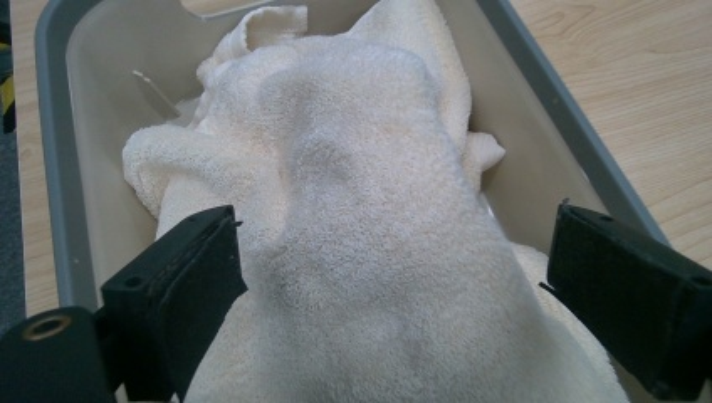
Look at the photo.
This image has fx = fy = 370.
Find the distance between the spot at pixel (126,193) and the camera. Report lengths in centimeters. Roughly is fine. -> The spot at pixel (126,193) sits about 17 cm away.
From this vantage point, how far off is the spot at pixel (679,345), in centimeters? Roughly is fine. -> It's 6 cm away.
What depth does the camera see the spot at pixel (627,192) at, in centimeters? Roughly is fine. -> That's 13 cm.
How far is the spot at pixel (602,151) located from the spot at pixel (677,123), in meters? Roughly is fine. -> About 0.16 m.
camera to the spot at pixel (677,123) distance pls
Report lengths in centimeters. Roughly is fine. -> I'd say 24 cm.
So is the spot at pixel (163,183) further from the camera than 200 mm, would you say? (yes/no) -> No
